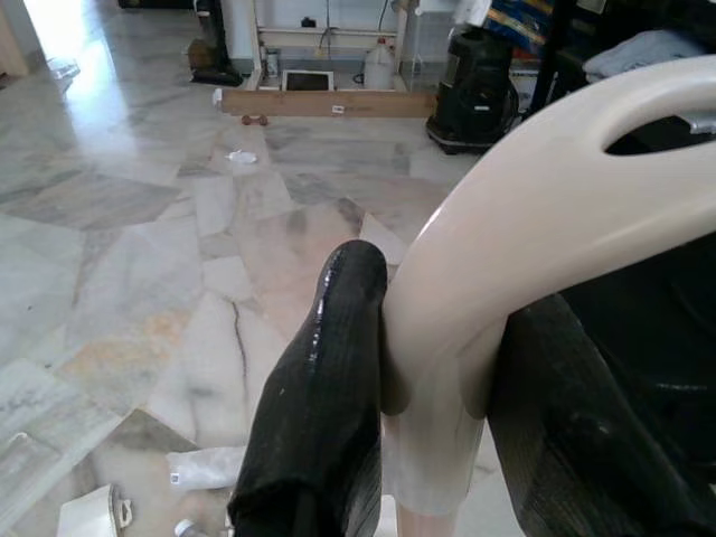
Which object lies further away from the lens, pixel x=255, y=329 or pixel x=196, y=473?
pixel x=255, y=329
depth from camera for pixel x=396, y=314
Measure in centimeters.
6.8 cm
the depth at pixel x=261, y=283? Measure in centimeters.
117.0 cm
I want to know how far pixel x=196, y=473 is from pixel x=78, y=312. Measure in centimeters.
54.6 cm
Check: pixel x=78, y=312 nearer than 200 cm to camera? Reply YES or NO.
YES
